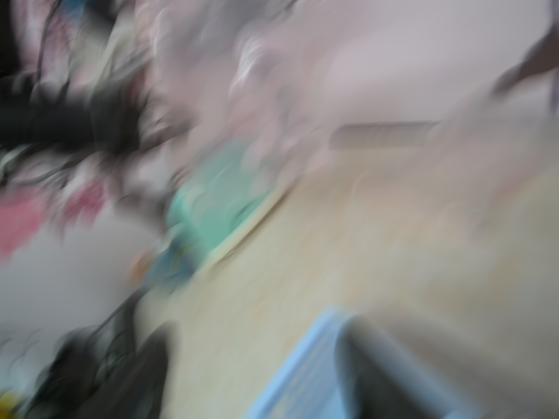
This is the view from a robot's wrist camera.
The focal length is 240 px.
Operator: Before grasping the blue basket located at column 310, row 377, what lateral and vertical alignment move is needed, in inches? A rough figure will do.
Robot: Right: 2 inches, down: 7 inches.
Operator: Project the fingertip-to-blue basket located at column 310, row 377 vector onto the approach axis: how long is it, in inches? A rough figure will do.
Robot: 3 inches.
